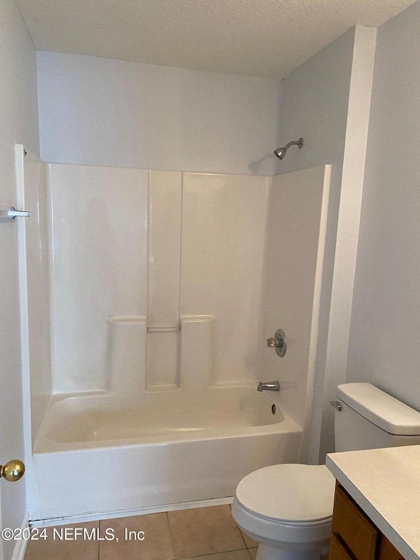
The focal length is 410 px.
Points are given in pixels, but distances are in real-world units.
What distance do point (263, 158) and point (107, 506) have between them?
2.14 meters

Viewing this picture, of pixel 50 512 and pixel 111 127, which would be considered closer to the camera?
pixel 50 512

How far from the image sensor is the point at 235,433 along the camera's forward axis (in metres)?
2.12

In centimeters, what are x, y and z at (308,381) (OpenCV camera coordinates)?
(50, 52, 210)

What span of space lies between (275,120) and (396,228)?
49.9 inches

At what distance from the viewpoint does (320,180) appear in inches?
78.4

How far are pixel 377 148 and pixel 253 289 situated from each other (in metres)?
1.22

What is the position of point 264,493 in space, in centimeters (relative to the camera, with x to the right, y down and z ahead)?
(21, 81, 156)

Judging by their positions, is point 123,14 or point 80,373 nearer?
point 123,14

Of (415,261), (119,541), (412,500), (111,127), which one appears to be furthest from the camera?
(111,127)

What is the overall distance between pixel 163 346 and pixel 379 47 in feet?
6.45

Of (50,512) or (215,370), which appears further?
(215,370)

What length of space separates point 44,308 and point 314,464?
1667 millimetres

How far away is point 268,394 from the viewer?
2.57 meters

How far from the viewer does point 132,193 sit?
2.46 meters

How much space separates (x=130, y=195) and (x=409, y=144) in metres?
1.52

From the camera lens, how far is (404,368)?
1.60 meters

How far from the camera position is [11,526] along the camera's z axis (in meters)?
1.65

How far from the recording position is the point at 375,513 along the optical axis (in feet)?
3.16

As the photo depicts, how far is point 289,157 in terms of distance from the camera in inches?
95.2

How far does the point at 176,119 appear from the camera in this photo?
244 centimetres

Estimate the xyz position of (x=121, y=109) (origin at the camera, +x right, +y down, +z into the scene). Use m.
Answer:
(-0.51, -0.98, 2.36)

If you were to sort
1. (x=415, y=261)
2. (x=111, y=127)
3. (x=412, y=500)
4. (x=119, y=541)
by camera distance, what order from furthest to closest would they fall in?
(x=111, y=127)
(x=119, y=541)
(x=415, y=261)
(x=412, y=500)
